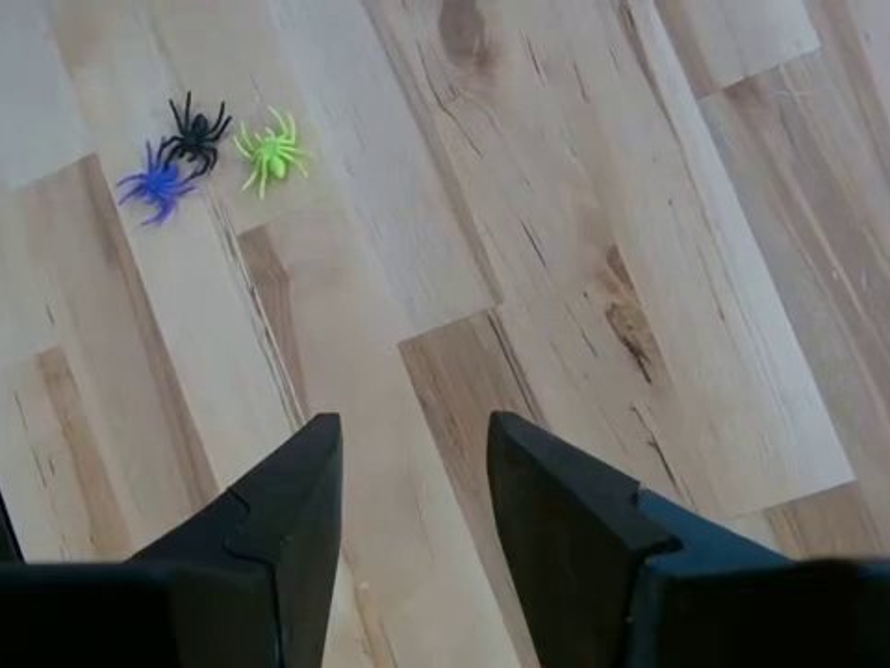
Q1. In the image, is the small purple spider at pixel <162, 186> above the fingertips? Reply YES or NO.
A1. YES.

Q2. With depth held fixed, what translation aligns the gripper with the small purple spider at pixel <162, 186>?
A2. Left: 94 millimetres / up: 26 millimetres.

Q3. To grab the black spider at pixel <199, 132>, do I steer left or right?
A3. Left.

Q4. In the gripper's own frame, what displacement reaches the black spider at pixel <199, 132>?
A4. Left: 78 millimetres / up: 46 millimetres / forward: 161 millimetres.

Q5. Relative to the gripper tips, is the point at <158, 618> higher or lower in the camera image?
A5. Lower.

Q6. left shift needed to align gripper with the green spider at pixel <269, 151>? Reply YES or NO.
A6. YES.

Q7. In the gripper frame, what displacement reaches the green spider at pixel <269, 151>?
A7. Left: 49 millimetres / up: 40 millimetres / forward: 153 millimetres.

